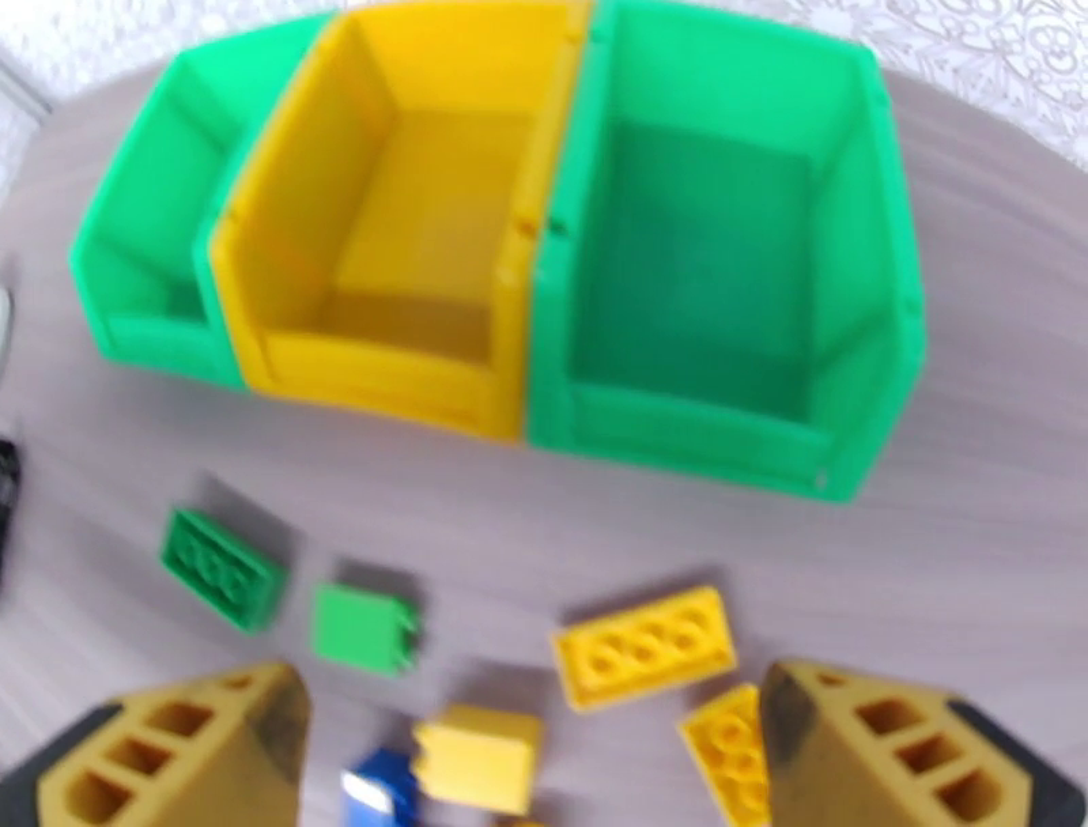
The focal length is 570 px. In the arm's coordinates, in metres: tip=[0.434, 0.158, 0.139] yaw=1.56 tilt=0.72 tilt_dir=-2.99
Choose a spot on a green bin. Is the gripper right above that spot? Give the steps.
Green bin: at (148, 257)
Going straight down, the gripper lands at: (590, 620)
Offset right in the image ≈ -0.235 m
Offset up in the image ≈ 0.171 m
Image right, in the arm's axes = (cos(yaw), sin(yaw)) = (cos(1.56), sin(1.56)) = (0.011, 1.000)
Image up, in the arm's axes = (-sin(yaw), cos(yaw)) = (-1.000, 0.011)
Move = offset right × image right + offset up × image up = -0.235 × (0.011, 1.000) + 0.171 × (-1.000, 0.011) = (-0.174, -0.233) m
New position = tip + move = (0.434, 0.158) + (-0.174, -0.233) = (0.260, -0.075) m
Distance to move = √((-0.174)² + (-0.233)²) = 0.291 m
Lined up (within 0.02 m)? 0.291 ≥ 0.02, so no
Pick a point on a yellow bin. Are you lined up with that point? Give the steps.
Yellow bin: at (395, 203)
Going straight down, the gripper lands at: (590, 620)
Offset right in the image ≈ -0.089 m
Offset up in the image ≈ 0.187 m
Image right, in the arm's axes = (cos(yaw), sin(yaw)) = (cos(1.56), sin(1.56)) = (0.011, 1.000)
Image up, in the arm's axes = (-sin(yaw), cos(yaw)) = (-1.000, 0.011)
Move = offset right × image right + offset up × image up = -0.089 × (0.011, 1.000) + 0.187 × (-1.000, 0.011) = (-0.188, -0.087) m
New position = tip + move = (0.434, 0.158) + (-0.188, -0.087) = (0.246, 0.071) m
Distance to move = √((-0.188)² + (-0.087)²) = 0.207 m
Lined up (within 0.02 m)? 0.207 ≥ 0.02, so no
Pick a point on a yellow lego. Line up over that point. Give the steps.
Yellow lego: at (475, 754)
Going straight down, the gripper lands at: (590, 620)
Offset right in the image ≈ -0.040 m
Offset up in the image ≈ -0.050 m
Image right, in the arm's axes = (cos(yaw), sin(yaw)) = (cos(1.56), sin(1.56)) = (0.011, 1.000)
Image up, in the arm's axes = (-sin(yaw), cos(yaw)) = (-1.000, 0.011)
Move = offset right × image right + offset up × image up = -0.040 × (0.011, 1.000) + (-0.050) × (-1.000, 0.011) = (0.050, -0.041) m
New position = tip + move = (0.434, 0.158) + (0.050, -0.041) = (0.484, 0.117) m
Distance to move = √(0.050² + (-0.041)²) = 0.065 m
Lined up already (within 0.02 m)? 0.065 ≥ 0.02, so no
